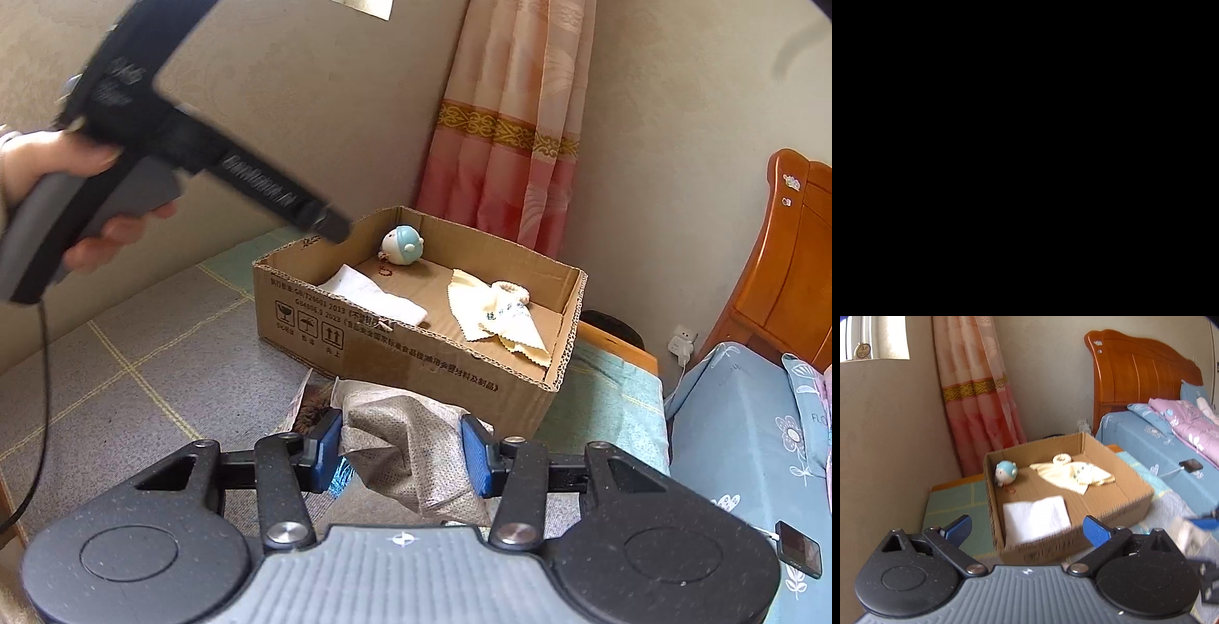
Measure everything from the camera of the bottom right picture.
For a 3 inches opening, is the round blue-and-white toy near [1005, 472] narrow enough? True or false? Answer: true
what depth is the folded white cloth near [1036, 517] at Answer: approx. 28.8 centimetres
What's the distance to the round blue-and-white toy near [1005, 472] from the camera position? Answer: approx. 35.8 centimetres
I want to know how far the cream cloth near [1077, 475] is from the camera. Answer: approx. 36.2 centimetres
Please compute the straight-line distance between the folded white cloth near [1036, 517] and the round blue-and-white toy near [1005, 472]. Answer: approx. 11.9 centimetres
